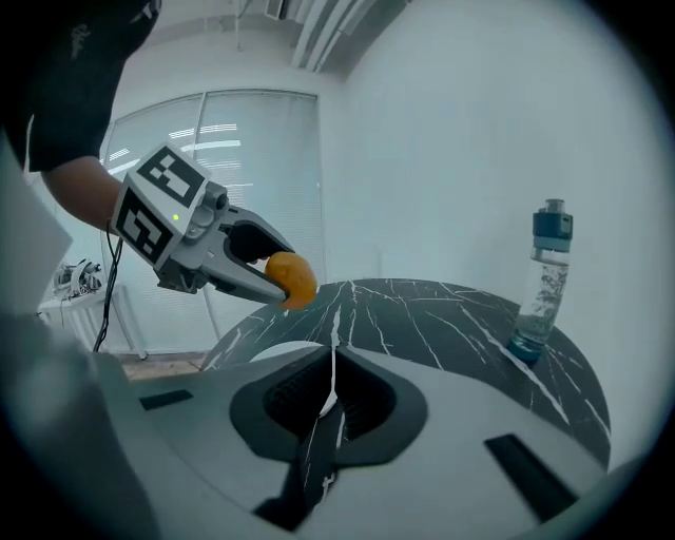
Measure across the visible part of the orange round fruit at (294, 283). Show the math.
Physical span ≈ 7.3 cm
Opposite edges: (279, 252), (305, 306)
Span in the image = √((305 − 279)² + (306 − 252)²) = 60 px
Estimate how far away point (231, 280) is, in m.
0.13
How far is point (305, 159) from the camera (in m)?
1.22
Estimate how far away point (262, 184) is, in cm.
113.6
